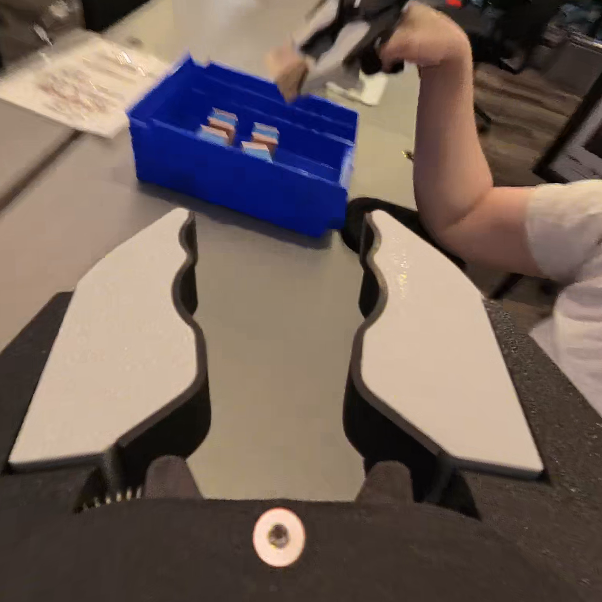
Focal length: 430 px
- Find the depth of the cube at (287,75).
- Roughly 0.420 metres.
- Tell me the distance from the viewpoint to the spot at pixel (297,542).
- Estimated at 0.055 metres.
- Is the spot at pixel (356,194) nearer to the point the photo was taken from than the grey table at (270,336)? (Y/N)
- N
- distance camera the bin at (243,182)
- Its depth is about 0.517 metres.
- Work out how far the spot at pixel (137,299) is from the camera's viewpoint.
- It's 0.089 metres away.
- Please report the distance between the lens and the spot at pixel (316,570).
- It's about 0.052 metres away.
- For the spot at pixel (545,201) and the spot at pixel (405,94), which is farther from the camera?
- The spot at pixel (405,94) is the more distant one.
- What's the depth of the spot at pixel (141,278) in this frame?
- It's roughly 0.094 metres from the lens.
